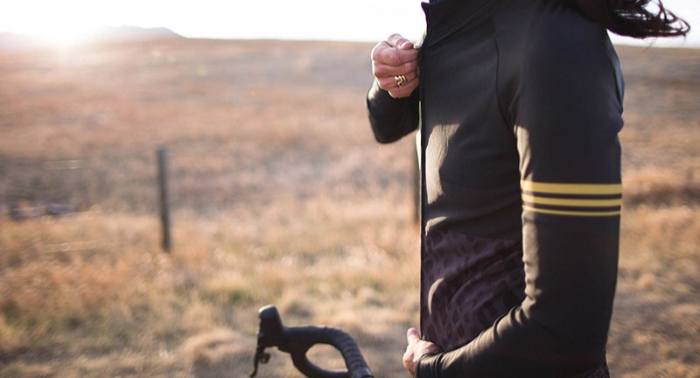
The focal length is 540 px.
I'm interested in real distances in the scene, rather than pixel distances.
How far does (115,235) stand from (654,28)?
7068 mm

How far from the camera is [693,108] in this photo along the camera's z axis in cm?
2488

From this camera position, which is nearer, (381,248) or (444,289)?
(444,289)

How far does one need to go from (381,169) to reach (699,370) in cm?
1036

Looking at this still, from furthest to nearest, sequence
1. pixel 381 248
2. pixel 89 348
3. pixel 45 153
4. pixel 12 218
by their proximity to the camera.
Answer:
pixel 45 153
pixel 12 218
pixel 381 248
pixel 89 348

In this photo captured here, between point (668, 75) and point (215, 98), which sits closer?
point (215, 98)

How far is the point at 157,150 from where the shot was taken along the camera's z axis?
21.8 feet

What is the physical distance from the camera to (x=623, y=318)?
4094mm

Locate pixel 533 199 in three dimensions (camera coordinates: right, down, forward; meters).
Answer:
(0.29, 0.02, 0.85)

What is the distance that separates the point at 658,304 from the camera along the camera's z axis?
170 inches

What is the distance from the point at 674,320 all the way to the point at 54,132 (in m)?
18.9

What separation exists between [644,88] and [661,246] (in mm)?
27947

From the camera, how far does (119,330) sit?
4059mm

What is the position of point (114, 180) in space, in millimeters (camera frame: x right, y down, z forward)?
(-5549, -196, 12602)

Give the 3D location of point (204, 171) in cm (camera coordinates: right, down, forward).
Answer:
(-374, -44, 1373)

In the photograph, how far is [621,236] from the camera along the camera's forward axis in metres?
5.95

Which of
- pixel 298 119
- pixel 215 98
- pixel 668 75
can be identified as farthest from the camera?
pixel 668 75

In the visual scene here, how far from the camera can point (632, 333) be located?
386 centimetres

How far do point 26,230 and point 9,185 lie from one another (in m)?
6.52

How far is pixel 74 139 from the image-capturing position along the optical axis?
1691 cm

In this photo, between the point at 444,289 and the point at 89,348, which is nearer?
the point at 444,289

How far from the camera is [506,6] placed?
0.96 meters

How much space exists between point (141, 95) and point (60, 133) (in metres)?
10.2
